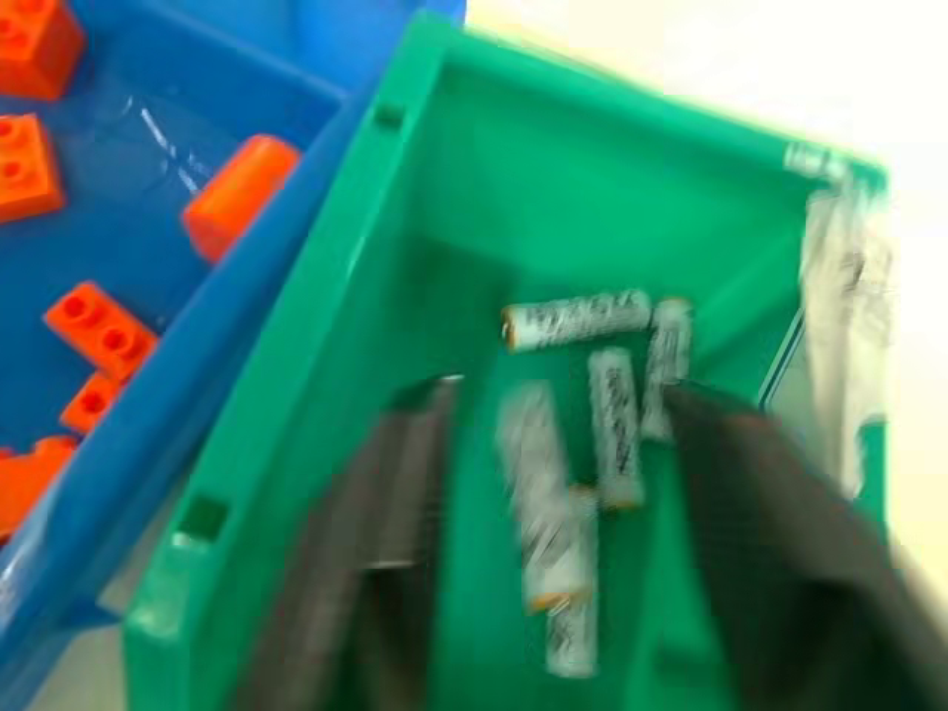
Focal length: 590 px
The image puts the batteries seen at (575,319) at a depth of 188 millimetres.
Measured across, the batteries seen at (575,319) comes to 14 millimetres.
